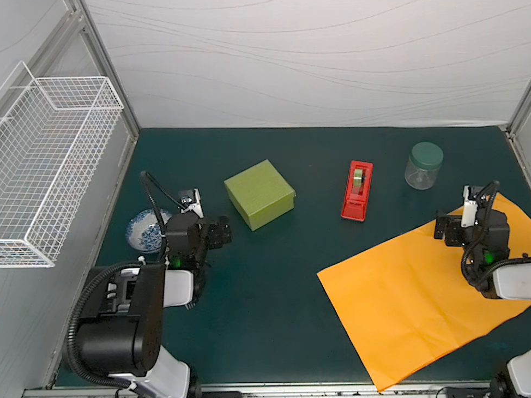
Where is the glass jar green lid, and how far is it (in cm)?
(423, 161), 103.5 cm
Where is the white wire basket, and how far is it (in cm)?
(7, 192), 69.6 cm
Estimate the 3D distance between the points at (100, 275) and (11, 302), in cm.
41.0
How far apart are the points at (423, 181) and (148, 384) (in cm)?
82.4
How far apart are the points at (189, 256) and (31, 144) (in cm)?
37.5
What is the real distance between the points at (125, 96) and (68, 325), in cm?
86.4
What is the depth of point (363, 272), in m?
0.963
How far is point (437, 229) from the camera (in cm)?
90.9
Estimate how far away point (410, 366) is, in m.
0.800
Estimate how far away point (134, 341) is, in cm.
45.5
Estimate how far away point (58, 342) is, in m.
0.881
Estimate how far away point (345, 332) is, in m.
0.851
